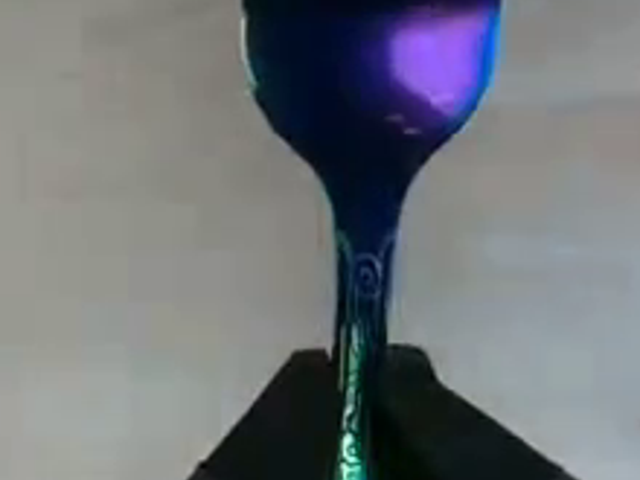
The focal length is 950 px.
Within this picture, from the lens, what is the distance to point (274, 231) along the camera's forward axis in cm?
12.4

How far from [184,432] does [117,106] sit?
5.2cm

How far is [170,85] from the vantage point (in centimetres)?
11.3

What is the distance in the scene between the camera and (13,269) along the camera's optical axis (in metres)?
0.125

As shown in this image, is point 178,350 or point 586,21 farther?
point 178,350

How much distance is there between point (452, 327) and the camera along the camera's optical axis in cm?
13.3

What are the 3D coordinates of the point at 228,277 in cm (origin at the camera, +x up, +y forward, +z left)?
(-0.5, 12.7, 1.3)

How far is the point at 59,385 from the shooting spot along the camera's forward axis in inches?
5.34

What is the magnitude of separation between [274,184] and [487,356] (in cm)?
4.0

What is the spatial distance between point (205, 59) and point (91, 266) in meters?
0.033

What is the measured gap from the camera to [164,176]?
0.119m

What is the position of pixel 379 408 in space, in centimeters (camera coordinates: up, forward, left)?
(-1.5, 8.6, -0.5)

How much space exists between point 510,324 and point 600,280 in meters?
0.013

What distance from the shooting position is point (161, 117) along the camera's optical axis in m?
0.115

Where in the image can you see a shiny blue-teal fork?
[382,13]

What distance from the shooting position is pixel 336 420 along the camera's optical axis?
8.8 cm
